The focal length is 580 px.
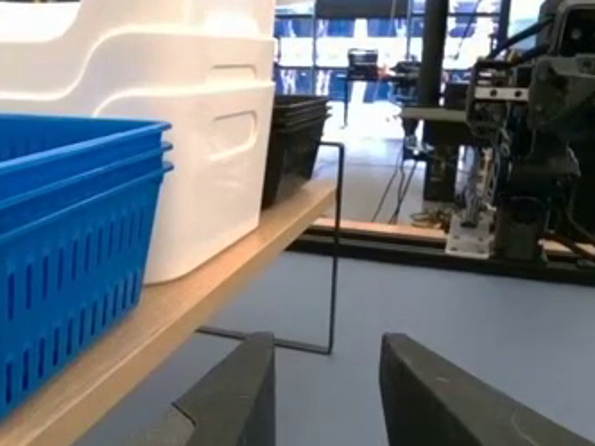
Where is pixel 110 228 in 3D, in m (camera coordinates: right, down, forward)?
(-0.060, 0.002, 0.184)

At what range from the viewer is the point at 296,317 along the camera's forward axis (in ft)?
1.875

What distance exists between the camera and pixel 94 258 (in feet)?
0.584

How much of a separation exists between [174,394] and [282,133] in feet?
0.710

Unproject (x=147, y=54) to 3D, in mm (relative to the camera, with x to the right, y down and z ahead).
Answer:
(-57, -63, 220)

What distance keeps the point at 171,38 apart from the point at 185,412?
182 mm

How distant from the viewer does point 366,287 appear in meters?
0.658

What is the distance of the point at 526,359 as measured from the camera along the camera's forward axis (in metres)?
0.504

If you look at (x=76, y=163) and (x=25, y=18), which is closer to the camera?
(x=76, y=163)

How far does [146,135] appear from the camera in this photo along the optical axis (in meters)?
0.190

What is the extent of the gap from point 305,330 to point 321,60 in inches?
155.32

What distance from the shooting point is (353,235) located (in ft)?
2.589

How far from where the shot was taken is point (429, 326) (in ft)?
1.845

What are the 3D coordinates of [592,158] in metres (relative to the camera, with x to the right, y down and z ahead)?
(0.486, -0.105, 0.989)

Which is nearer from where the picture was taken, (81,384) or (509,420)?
(509,420)

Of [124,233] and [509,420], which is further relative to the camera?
[124,233]

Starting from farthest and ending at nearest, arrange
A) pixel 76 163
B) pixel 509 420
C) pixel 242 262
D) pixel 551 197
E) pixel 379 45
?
pixel 379 45
pixel 551 197
pixel 242 262
pixel 76 163
pixel 509 420

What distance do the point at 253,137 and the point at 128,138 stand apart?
0.137m

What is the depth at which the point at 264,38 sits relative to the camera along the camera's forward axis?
0.986 ft

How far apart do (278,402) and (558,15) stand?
16.50 inches

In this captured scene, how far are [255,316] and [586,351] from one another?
0.999 ft

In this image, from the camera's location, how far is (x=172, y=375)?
1.507 feet

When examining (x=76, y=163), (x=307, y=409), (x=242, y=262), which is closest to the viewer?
(x=76, y=163)
